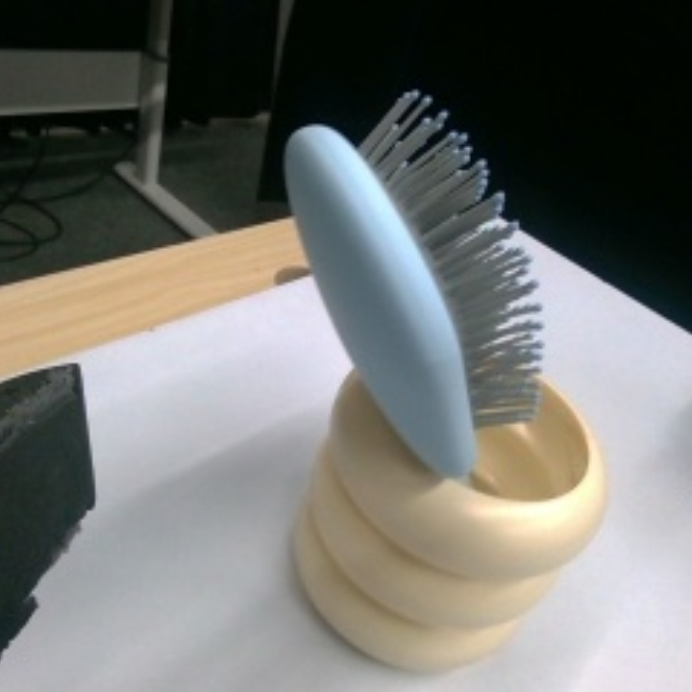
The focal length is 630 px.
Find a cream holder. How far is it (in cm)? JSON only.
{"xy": [431, 555], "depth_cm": 19.7}
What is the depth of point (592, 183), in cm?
116.0
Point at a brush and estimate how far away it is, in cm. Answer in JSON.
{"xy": [419, 263], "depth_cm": 11.8}
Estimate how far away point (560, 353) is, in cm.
45.3
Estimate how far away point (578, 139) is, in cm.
115.7
